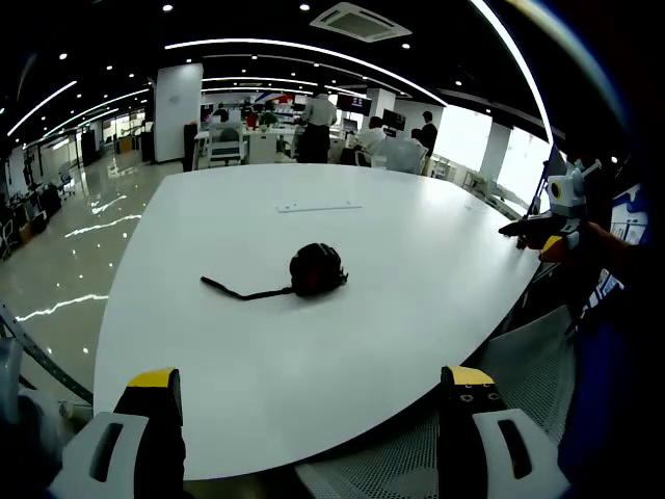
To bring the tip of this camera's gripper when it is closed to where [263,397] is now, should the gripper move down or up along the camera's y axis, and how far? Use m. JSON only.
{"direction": "down", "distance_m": 0.110}

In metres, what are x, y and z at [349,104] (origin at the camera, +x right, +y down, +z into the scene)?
(0.568, -2.940, 3.343)

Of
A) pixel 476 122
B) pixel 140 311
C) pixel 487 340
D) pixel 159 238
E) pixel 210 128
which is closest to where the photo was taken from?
pixel 140 311

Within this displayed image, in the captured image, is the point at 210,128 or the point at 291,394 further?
the point at 210,128

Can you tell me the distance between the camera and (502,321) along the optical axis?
0.388 m

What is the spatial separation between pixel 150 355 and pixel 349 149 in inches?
154.52

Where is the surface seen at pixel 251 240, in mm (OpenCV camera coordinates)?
(-155, -50, 494)

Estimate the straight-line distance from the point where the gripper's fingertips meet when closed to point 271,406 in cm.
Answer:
17.4

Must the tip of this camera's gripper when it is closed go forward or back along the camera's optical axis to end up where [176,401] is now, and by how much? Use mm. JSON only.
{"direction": "back", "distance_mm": 49}

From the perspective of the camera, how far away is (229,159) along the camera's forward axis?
8.536 ft

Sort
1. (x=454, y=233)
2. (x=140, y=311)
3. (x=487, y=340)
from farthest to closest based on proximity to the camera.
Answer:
(x=454, y=233), (x=487, y=340), (x=140, y=311)

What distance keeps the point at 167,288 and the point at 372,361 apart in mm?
374

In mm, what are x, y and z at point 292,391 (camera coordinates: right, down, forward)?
(-34, 165, 248)

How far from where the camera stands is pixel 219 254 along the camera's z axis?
0.440 m

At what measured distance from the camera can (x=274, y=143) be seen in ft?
9.785

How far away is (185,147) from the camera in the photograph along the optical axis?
356.1 cm

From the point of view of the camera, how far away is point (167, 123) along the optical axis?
336.3 cm

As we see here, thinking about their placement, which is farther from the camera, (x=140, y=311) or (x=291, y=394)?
(x=140, y=311)

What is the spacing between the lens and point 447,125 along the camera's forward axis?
4.584m

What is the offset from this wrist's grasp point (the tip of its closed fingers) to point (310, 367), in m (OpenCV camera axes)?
(-0.016, 0.085, 0.164)

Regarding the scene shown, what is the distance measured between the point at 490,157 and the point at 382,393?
6079mm

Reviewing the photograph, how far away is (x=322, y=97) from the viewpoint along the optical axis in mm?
2448

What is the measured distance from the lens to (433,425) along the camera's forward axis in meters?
0.214

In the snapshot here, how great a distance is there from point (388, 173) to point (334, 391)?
4.554 ft

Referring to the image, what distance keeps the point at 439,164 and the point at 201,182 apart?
18.152ft

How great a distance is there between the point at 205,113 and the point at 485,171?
7.504 meters

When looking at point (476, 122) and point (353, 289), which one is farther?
point (476, 122)
